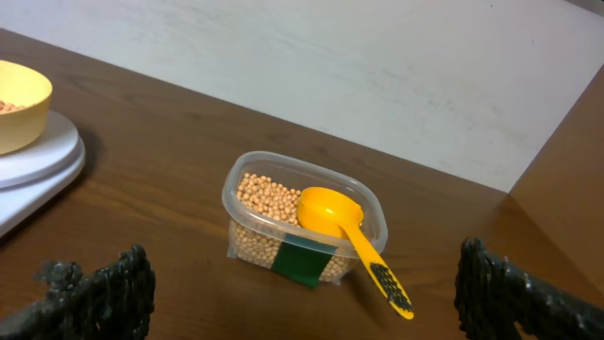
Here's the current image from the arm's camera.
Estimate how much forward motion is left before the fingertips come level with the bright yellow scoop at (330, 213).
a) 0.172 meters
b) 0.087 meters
a) 0.172 meters

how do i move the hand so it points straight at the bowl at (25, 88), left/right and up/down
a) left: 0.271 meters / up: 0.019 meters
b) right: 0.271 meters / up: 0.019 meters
a) left: 0.271 meters / up: 0.019 meters

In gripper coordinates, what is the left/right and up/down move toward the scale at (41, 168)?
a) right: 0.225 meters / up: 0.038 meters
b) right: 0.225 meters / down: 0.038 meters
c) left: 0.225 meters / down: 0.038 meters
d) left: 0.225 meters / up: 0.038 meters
c) left: 0.225 meters / down: 0.038 meters

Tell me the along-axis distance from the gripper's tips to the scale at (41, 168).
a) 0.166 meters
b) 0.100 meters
a) 0.166 meters

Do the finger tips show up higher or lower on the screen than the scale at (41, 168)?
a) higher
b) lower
b) lower

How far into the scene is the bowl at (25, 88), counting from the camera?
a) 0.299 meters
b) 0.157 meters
a) 0.299 meters

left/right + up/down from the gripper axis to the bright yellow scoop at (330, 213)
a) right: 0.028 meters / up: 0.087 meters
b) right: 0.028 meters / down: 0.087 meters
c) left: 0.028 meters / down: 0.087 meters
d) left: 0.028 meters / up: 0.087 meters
b) right: 0.028 meters / down: 0.087 meters

